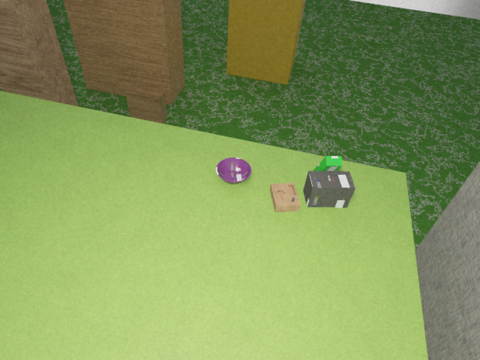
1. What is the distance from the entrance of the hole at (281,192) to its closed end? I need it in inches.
approx. 0.3 inches
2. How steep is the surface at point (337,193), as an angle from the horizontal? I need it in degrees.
approx. 90°
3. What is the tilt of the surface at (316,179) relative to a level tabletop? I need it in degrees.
approx. 0°
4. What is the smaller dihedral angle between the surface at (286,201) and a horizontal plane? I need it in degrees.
approx. 1°
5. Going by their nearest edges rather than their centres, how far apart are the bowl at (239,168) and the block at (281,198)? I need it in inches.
approx. 2.4 inches
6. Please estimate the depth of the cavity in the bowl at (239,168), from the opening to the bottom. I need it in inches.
approx. 1.2 inches
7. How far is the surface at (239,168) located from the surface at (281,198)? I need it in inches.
approx. 6.5 inches
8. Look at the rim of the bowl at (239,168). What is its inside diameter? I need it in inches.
approx. 3.6 inches
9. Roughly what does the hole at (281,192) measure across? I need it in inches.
approx. 0.8 inches
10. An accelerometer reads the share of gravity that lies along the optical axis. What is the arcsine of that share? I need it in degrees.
approx. 45°
